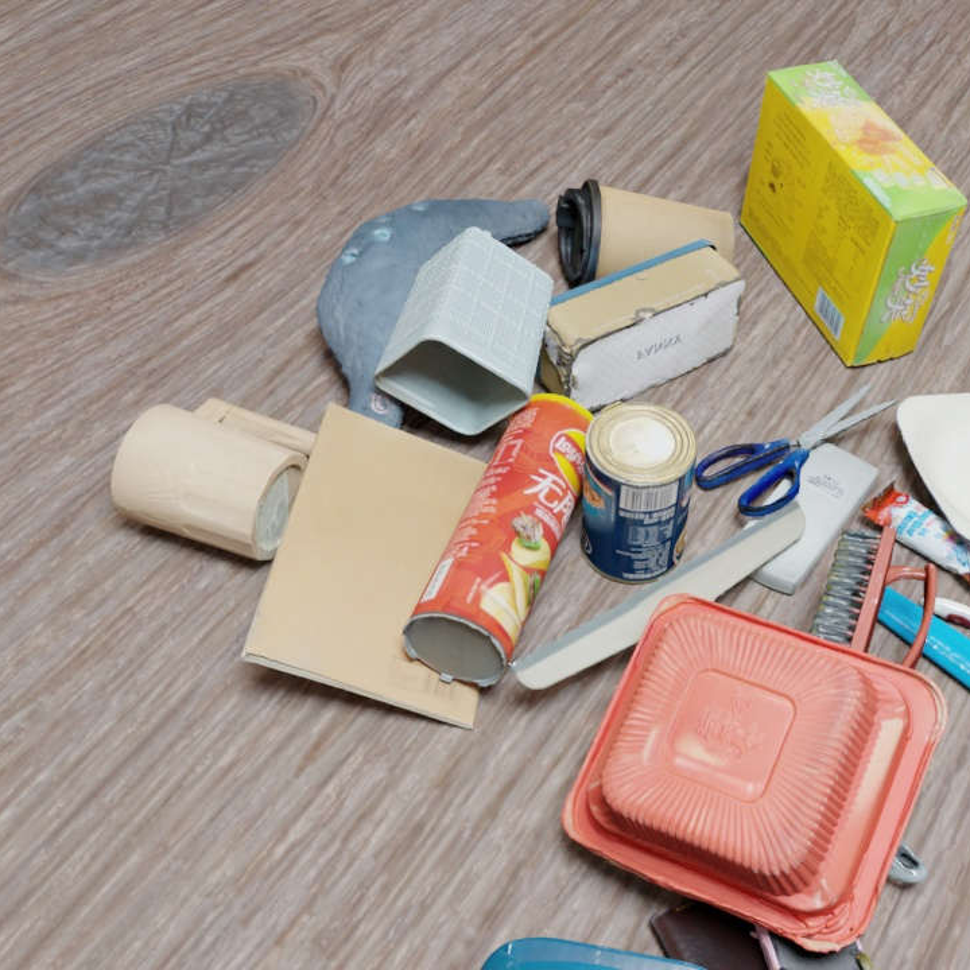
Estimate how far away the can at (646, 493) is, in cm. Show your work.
Edge pixels: (644, 404), (631, 584)
Actual size across the line of sight ~ 12.3 cm
Apparent size = sqrt((644 - 631)**2 + (584 - 404)**2) = 180 px
Focal length ~ 1240 px
Distance = focal length * actual size / apparent size = 1240 * 12.3 / 180 = 84.7 cm
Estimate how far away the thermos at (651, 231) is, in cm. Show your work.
Edge pixels: (558, 247), (731, 216)
Actual size across the line of sight ~ 14.9 cm
Apparent size = sqrt((731 - 558)**2 + (247 - 216)**2) = 176 px
Distance = focal length * actual size / apparent size = 1240 * 14.9 / 176 = 105.0 cm
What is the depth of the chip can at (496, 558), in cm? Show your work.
Edge pixels: (577, 404), (441, 677)
Actual size across the line of sight ~ 20.6 cm
Apparent size = sqrt((577 - 441)**2 + (677 - 404)**2) = 305 px
Distance = focal length * actual size / apparent size = 1240 * 20.6 / 305 = 83.8 cm
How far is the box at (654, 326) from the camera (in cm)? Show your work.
Edge pixels: (539, 367), (744, 284)
Actual size across the line of sight ~ 17.4 cm
Apparent size = sqrt((744 - 539)**2 + (367 - 284)**2) = 221 px
Distance = focal length * actual size / apparent size = 1240 * 17.4 / 221 = 97.6 cm
